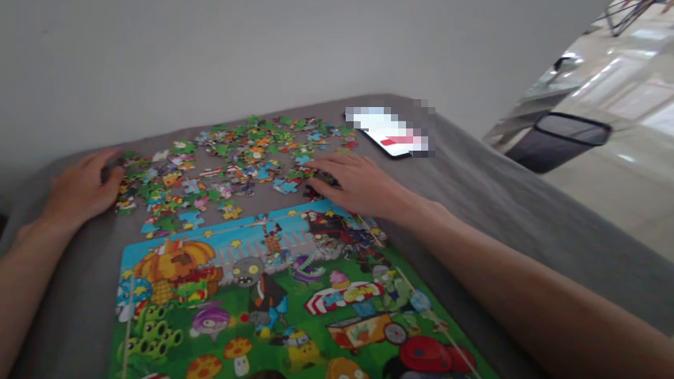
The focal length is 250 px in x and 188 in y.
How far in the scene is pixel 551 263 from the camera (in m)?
0.328

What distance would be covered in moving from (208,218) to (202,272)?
84 mm

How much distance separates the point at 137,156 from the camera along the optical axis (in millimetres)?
342

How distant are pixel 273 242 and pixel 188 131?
0.968 feet

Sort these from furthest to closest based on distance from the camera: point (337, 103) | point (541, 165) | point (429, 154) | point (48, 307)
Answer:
point (541, 165) → point (337, 103) → point (429, 154) → point (48, 307)

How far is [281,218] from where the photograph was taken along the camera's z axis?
321 mm

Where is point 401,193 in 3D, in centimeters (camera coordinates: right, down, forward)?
(6.4, 0.4, 29.0)

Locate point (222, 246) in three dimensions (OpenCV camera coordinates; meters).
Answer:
(-0.133, 0.089, 0.286)

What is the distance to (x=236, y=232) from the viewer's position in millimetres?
300

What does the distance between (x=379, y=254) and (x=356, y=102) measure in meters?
0.364

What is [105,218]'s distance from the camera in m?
0.277

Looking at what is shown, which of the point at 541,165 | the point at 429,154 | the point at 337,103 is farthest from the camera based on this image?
the point at 541,165

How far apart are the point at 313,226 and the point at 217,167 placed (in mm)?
184

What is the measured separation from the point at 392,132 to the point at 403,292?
0.981ft

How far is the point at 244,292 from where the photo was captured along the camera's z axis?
25.9 centimetres

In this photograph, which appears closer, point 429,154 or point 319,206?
point 319,206

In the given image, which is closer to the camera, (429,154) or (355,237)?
(355,237)

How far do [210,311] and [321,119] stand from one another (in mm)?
397

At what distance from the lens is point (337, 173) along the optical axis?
304mm

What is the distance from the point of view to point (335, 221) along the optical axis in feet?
1.083

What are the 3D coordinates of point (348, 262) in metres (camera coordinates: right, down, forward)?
(0.009, 0.103, 0.298)

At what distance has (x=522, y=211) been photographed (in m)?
0.370

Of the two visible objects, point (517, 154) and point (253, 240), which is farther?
point (517, 154)
